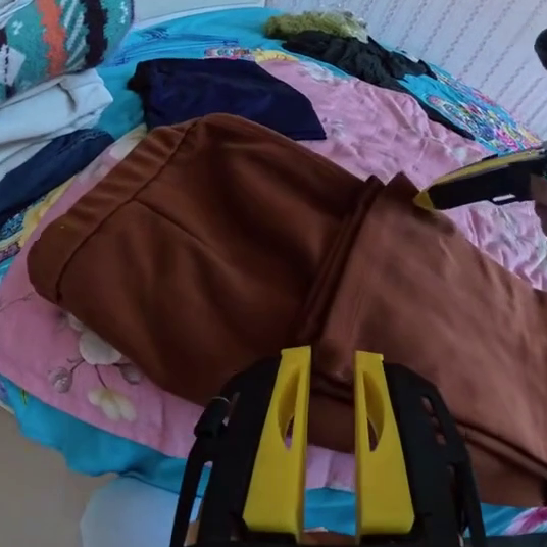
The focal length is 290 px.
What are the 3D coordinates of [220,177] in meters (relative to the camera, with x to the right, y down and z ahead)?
(-0.051, -0.092, 0.274)

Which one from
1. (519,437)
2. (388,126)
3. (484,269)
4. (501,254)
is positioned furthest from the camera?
(388,126)

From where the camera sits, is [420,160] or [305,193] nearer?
[305,193]

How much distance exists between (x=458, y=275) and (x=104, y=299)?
12.80 inches

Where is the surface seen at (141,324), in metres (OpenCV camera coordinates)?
(-0.095, 0.031, 0.197)

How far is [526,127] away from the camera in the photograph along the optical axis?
127.6cm

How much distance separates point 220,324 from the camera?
8.26 inches

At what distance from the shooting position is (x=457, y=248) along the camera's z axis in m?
0.285

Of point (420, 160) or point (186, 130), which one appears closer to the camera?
point (186, 130)

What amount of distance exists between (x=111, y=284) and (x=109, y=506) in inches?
8.20

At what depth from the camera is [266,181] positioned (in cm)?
27.4

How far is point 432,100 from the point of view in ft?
2.791

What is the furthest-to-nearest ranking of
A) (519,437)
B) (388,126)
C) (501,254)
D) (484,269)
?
(388,126) > (501,254) > (484,269) > (519,437)

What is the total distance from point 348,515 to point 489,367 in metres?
0.199

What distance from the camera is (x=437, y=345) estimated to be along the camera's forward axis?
8.29 inches

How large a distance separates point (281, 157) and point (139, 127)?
0.271m

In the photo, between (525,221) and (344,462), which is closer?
(344,462)

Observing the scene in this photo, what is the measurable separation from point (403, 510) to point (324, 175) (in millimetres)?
283

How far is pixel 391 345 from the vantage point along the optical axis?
0.205 metres

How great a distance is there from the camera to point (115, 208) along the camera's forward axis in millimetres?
224

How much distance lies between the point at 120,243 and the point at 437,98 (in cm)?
117.4

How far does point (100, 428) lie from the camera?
206 mm

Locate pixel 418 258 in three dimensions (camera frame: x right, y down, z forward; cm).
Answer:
(14.0, -2.0, 26.1)
